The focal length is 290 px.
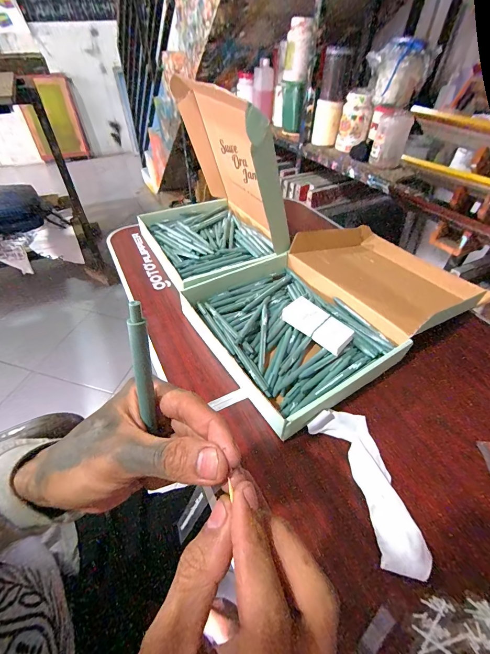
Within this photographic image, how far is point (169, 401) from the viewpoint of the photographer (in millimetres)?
185

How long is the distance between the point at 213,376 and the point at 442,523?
34.0cm

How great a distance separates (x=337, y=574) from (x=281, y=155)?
132.0cm

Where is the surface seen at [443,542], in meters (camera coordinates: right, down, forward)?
(0.216, 0.235, 0.320)

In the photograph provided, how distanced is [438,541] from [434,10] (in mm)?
1095

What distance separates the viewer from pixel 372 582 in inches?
11.62

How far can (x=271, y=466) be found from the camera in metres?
0.38

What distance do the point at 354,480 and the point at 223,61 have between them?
1547mm

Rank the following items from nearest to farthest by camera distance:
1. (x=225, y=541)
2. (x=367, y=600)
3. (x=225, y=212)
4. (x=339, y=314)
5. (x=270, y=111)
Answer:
(x=225, y=541) → (x=367, y=600) → (x=339, y=314) → (x=225, y=212) → (x=270, y=111)

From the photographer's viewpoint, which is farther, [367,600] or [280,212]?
[280,212]

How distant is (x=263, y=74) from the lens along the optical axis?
118.1 centimetres

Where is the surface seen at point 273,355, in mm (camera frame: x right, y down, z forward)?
(46, 46, 469)

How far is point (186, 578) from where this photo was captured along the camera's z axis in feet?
0.43

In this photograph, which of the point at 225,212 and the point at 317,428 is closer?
the point at 317,428

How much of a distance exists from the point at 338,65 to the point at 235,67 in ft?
1.83

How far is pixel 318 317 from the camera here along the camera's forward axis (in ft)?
1.63

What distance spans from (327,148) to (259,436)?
1.04 meters

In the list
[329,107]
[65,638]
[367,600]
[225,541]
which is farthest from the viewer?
[329,107]

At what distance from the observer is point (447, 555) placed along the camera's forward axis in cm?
31.0

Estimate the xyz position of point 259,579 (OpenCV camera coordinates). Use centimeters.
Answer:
(0.6, 10.4, 12.1)

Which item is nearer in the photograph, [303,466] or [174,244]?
[303,466]

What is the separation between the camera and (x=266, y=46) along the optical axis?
3.860 feet

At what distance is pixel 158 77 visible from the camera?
67.81 inches
